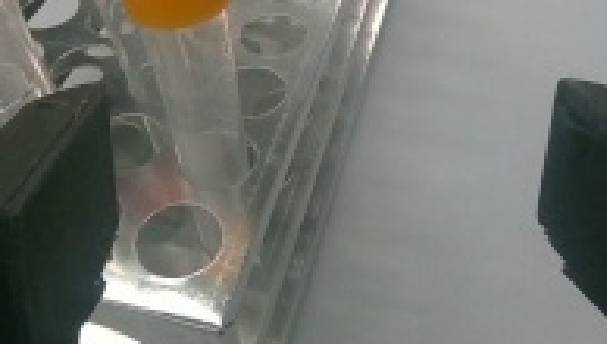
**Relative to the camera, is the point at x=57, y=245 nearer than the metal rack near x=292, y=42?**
yes

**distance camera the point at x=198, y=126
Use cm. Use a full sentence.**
The point at x=198, y=126 is at a depth of 14.5 cm.

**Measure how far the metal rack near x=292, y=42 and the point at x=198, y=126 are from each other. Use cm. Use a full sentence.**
Measured in 3D, the distance from the metal rack near x=292, y=42 to the point at x=198, y=126 is 5.2 cm.

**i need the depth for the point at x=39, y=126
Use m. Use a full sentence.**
From the lens, the point at x=39, y=126 is about 0.085 m away.

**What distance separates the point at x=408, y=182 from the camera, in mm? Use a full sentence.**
Along the camera's viewing axis, the point at x=408, y=182 is 247 mm out.

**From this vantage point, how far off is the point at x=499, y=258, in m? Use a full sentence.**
In camera coordinates, the point at x=499, y=258 has a depth of 0.225 m.

